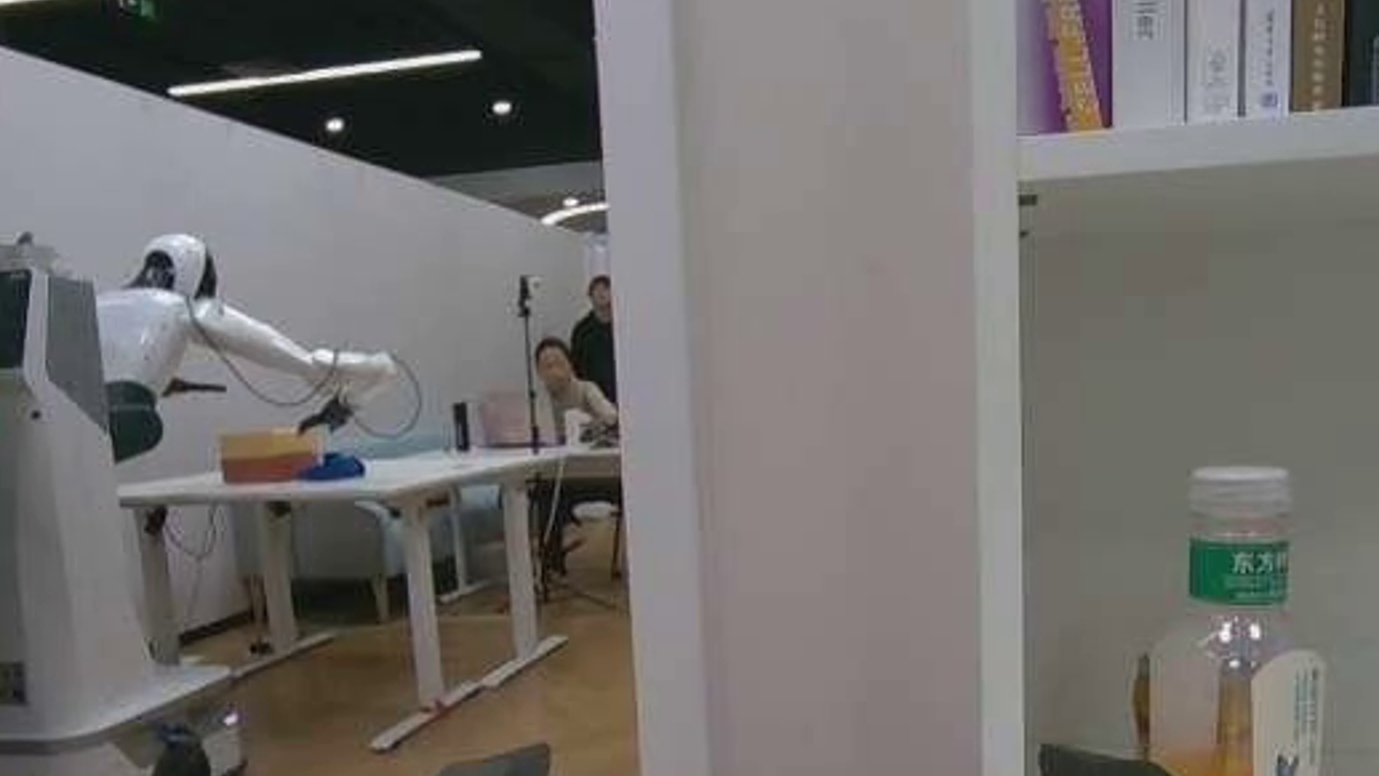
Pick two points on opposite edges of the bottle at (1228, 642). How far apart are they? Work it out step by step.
Real size ≈ 5.9 cm
Edge pixels: (1156, 642), (1297, 642)
Size in the image = 1297 - 1156 = 141 px
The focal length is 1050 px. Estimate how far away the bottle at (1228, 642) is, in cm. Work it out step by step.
Depth = focal length × real size / size in the image = 1050 × 5.9 / 141 = 43.9 cm
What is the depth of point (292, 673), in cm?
375.6
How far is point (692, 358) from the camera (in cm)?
71.6
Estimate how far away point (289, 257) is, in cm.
510.0
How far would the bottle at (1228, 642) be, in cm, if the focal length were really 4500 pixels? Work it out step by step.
Depth = focal length × real size / size in the image = 4500 × 5.9 / 141 = 188.3 cm
